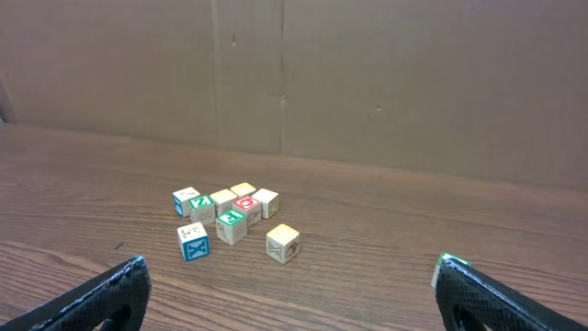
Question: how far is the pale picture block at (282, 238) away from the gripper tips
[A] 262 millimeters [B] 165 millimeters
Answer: A

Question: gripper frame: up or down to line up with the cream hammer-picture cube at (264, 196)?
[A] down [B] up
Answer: A

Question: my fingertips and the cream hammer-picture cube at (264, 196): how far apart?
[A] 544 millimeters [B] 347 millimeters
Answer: B

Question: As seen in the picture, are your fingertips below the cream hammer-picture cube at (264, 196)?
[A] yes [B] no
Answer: A

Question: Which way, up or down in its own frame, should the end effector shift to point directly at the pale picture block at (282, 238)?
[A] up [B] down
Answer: B

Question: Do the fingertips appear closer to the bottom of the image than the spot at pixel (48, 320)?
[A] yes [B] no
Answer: B

